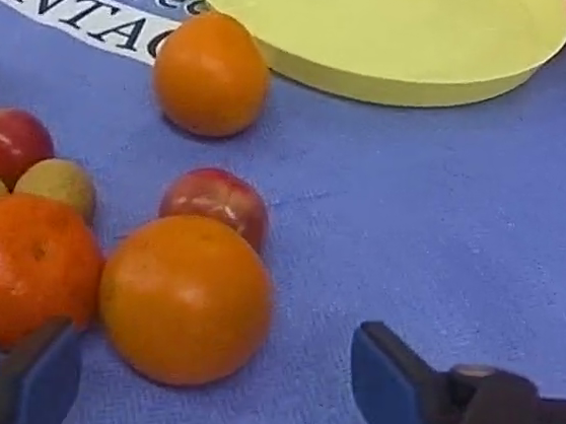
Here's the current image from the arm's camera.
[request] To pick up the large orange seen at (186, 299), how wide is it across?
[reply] 43 mm
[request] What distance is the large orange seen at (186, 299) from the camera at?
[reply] 177 mm
